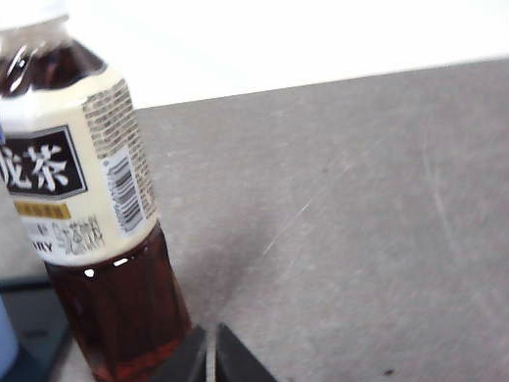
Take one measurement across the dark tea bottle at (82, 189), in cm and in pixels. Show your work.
Physical span: about 5.9 cm
Edge pixels: (17, 209), (148, 171)
Span in pixels = sqrt((148 - 17)^2 + (209 - 171)^2) = 136 px
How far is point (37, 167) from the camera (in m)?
0.18
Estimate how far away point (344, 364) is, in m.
0.25
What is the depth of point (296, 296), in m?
0.30
